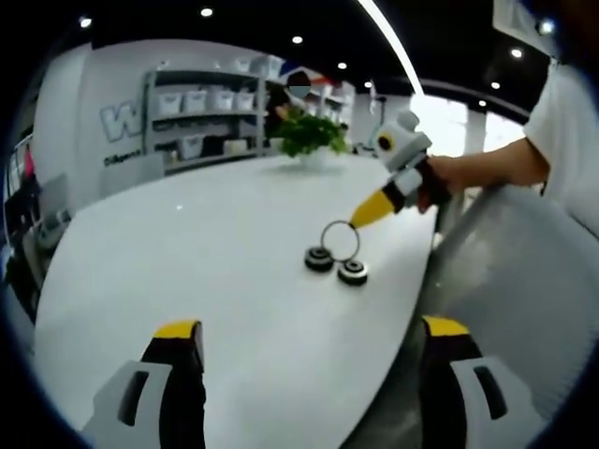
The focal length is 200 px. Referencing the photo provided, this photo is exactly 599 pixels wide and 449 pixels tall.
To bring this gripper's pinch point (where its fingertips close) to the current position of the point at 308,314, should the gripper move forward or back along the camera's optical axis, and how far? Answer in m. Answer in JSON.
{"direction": "forward", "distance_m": 0.094}

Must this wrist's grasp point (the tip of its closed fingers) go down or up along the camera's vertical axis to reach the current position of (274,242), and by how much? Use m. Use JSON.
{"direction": "up", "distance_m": 0.036}

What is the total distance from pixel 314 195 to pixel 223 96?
2.021 m

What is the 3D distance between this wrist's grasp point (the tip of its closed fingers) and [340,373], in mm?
84

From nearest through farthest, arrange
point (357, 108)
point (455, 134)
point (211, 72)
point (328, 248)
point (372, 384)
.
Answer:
point (372, 384), point (328, 248), point (211, 72), point (455, 134), point (357, 108)

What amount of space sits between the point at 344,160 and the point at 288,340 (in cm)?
141.4

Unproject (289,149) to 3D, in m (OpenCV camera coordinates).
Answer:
(-0.078, -0.381, 0.888)

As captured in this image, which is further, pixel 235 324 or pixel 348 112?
pixel 348 112

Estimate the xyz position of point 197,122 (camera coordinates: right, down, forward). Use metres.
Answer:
(-1.428, -1.409, 2.045)

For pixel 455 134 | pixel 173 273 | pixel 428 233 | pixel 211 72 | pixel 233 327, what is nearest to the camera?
pixel 233 327

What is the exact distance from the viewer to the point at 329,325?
0.197 m

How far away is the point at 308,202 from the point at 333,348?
41.2 cm

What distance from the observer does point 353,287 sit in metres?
0.252

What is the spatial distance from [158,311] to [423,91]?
5778 mm

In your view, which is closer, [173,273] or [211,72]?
[173,273]

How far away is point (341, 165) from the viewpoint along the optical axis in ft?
3.830

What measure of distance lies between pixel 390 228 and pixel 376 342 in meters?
0.292

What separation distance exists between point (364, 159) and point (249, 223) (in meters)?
1.477

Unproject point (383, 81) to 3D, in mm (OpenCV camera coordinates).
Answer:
(2070, -3969, 3963)

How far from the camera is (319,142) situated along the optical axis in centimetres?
84.2

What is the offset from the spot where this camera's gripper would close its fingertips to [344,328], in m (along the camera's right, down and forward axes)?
(0.038, 0.048, 0.077)

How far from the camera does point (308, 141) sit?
0.842 m

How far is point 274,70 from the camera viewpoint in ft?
7.135

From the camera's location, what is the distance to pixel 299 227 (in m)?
0.400

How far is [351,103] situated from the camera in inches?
158.09

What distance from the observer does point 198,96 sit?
1.523m

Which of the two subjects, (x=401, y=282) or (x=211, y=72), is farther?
(x=211, y=72)
